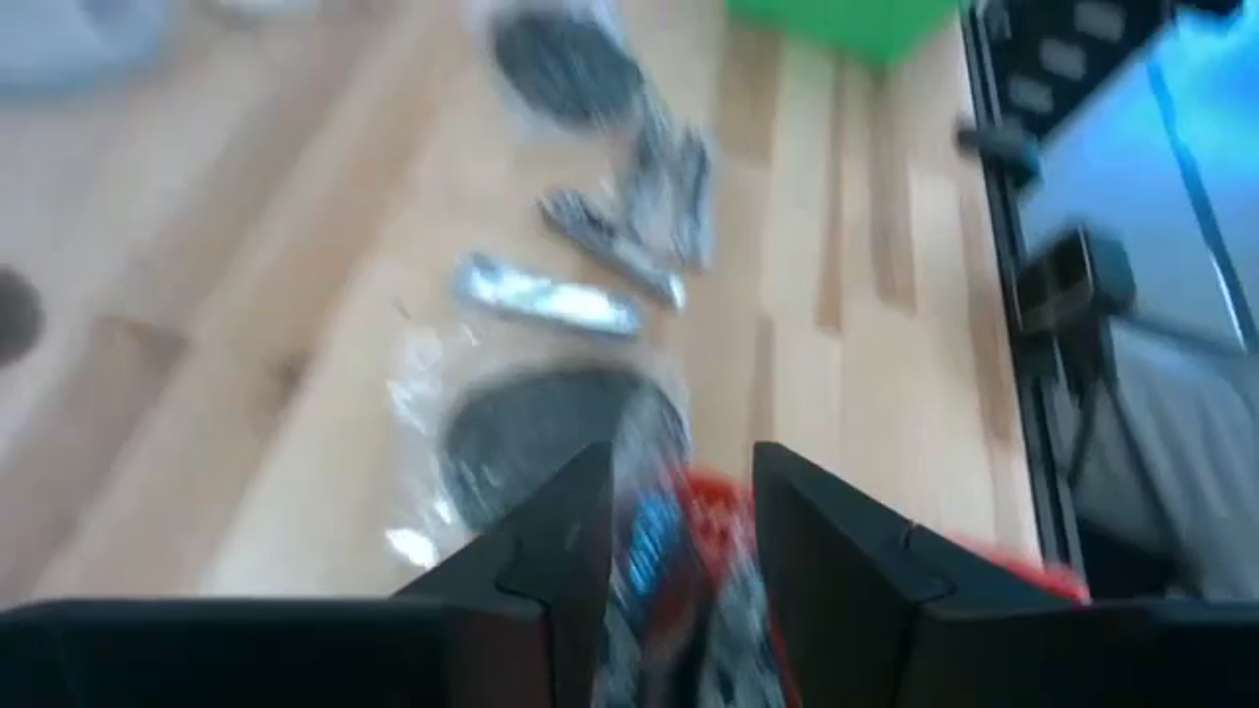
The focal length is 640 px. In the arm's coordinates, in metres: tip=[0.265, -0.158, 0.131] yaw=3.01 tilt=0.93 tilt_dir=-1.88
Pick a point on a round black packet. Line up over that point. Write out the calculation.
Round black packet: pixel (526, 421)
Spot straight below the gripper: (572, 620)
Offset right in the image ≈ -0.024 m
Offset up in the image ≈ 0.073 m
Image right, in the arm's axes = (cos(yaw), sin(yaw)) = (cos(3.01), sin(3.01)) = (-0.991, 0.131)
Image up, in the arm's axes = (-sin(yaw), cos(yaw)) = (-0.131, -0.991)
Move = offset right * image right + offset up * image up = -0.024 * (-0.991, 0.131) + 0.073 * (-0.131, -0.991) = (0.014, -0.075) m
Target = tip + move = (0.265, -0.158) + (0.014, -0.075) = (0.279, -0.233) m
Length of the move = sqrt(0.014^2 + (-0.075)^2) = 0.076 m
Lined up already (within 0.02 m)? 0.076 >= 0.02, so no
